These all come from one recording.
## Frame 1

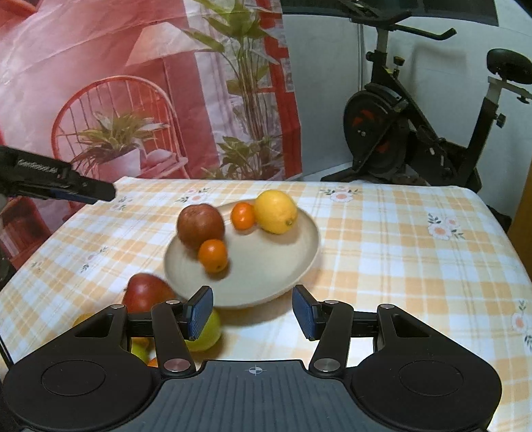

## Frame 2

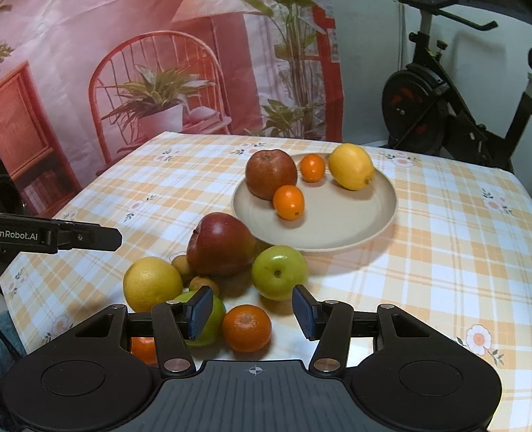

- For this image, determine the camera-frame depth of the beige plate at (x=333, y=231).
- That's 27.1 centimetres.
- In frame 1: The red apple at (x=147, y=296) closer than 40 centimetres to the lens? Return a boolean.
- True
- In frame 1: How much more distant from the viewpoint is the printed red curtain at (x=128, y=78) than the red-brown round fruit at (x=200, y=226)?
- The printed red curtain at (x=128, y=78) is farther by 28.5 centimetres.
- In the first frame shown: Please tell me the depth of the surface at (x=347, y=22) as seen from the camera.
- Looks like 115.9 centimetres.
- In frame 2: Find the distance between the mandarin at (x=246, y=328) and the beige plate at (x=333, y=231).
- It's about 14.8 centimetres.
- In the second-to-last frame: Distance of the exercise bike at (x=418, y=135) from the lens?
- I'd say 77.6 centimetres.
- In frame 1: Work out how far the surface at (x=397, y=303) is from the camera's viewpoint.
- That's 22.7 centimetres.
